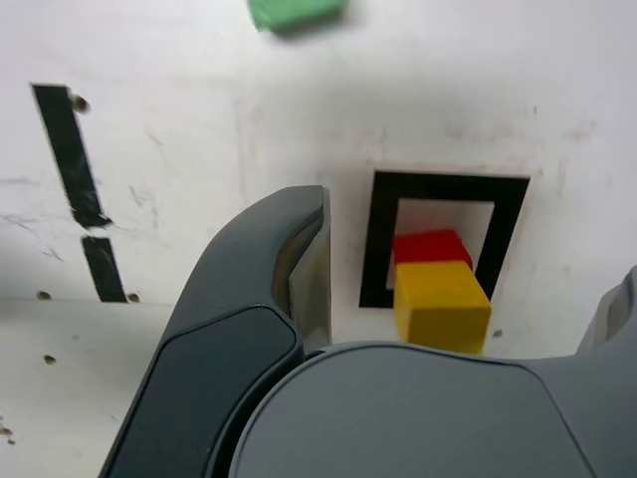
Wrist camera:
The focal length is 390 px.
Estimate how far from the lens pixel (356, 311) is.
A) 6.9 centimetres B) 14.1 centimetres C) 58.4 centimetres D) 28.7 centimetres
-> D)
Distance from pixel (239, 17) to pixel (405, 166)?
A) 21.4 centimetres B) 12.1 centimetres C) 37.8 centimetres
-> B)
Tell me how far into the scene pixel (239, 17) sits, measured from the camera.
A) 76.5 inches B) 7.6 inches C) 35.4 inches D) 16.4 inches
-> B)
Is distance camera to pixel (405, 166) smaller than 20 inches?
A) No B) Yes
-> B)
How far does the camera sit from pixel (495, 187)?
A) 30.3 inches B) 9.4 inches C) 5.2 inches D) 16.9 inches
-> B)
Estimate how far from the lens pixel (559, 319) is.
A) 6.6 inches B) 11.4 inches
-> B)
